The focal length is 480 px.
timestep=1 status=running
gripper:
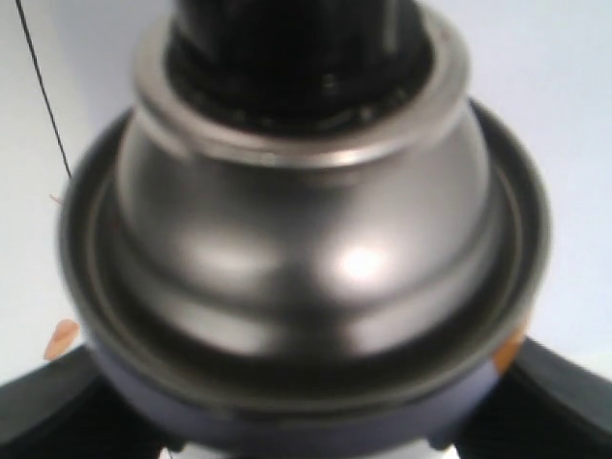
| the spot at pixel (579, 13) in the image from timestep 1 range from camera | 18.7 centimetres. |
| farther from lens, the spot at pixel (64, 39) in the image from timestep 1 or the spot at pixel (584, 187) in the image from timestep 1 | The spot at pixel (584, 187) in the image from timestep 1. |
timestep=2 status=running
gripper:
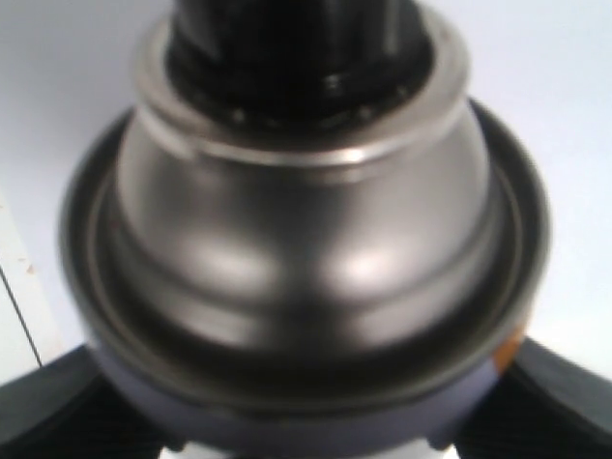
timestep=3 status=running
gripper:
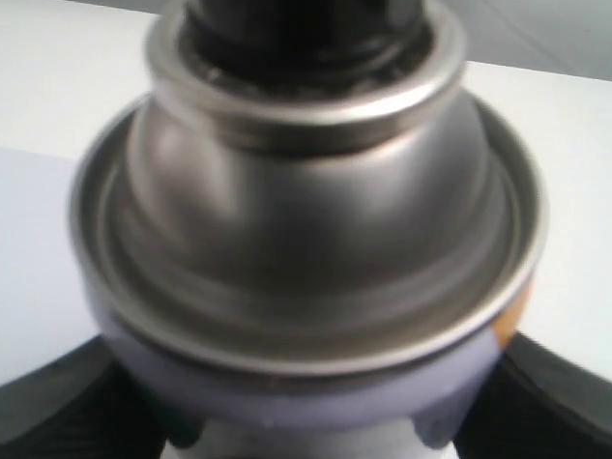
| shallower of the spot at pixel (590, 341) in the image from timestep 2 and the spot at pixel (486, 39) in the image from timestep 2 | The spot at pixel (486, 39) in the image from timestep 2. |
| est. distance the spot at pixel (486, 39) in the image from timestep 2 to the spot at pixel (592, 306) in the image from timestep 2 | 12.2 centimetres. |
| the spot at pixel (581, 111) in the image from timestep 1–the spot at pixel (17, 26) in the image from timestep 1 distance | 22.1 centimetres. |
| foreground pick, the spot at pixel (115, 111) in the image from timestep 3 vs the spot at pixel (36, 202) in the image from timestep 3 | The spot at pixel (36, 202) in the image from timestep 3. |
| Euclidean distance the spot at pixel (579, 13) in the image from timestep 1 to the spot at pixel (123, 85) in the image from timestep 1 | 18.0 centimetres. |
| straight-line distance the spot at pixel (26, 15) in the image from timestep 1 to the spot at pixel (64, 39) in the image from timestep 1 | 1.5 centimetres. |
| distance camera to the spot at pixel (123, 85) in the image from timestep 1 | 18.1 centimetres. |
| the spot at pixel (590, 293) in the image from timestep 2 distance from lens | 20.1 centimetres. |
